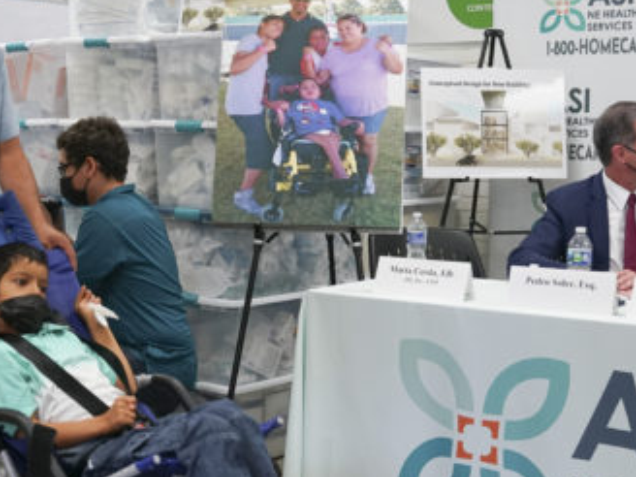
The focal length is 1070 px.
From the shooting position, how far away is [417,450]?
9.75ft

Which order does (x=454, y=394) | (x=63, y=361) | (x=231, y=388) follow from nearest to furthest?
(x=63, y=361), (x=454, y=394), (x=231, y=388)

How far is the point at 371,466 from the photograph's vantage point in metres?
3.05

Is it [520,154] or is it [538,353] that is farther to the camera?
[520,154]

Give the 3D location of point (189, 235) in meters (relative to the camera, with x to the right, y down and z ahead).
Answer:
(-0.51, -0.01, 4.18)

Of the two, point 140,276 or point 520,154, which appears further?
point 520,154

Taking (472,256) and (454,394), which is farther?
(472,256)

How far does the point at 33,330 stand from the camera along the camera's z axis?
2.41m

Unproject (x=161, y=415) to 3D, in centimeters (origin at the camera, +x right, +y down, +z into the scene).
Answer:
(-38, 44, 260)

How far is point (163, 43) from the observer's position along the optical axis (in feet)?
13.6

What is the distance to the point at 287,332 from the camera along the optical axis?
4223 mm

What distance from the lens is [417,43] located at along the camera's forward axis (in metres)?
6.17

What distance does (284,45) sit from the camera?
3942 mm

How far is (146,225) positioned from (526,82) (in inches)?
84.7

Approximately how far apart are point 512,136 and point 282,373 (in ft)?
4.92

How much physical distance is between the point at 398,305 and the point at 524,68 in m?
2.23

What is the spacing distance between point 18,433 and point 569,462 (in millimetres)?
1392

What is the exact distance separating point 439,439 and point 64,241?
1.14m

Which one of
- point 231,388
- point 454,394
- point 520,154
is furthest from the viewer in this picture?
point 520,154

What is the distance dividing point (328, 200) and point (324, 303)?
2.75 ft

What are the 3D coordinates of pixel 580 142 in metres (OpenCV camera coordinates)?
(1.18, -0.43, 4.98)

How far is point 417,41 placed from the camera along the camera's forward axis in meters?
6.16

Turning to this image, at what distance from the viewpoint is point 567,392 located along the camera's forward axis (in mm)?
2760
